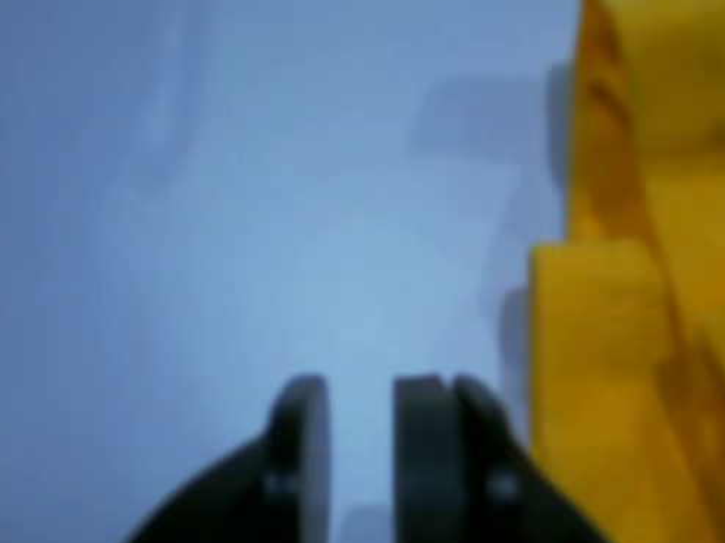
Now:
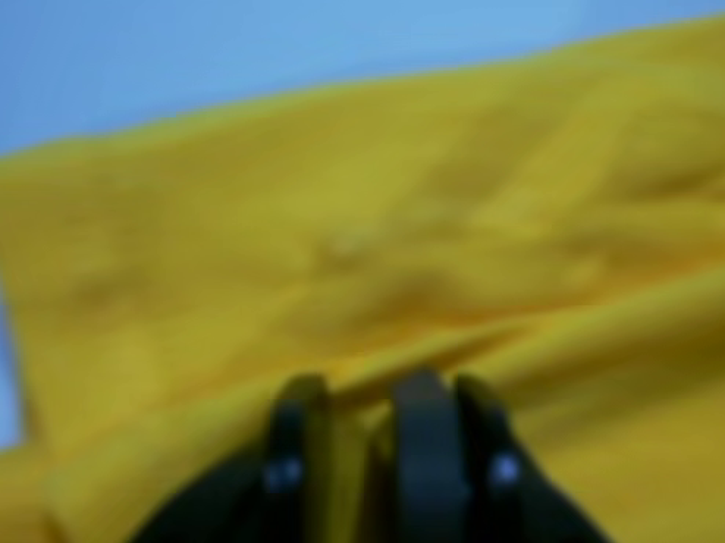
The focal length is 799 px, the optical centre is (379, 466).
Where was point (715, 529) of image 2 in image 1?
out of view
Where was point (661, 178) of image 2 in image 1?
out of view
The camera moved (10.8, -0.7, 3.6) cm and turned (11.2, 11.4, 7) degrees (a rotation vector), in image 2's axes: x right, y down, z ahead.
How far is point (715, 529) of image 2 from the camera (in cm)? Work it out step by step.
Same point in image 1: out of view, so can't triangulate
Depth by eye ~ 12.0 cm
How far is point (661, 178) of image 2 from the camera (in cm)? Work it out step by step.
Same point in image 1: out of view, so can't triangulate
Depth by eye ~ 13.4 cm
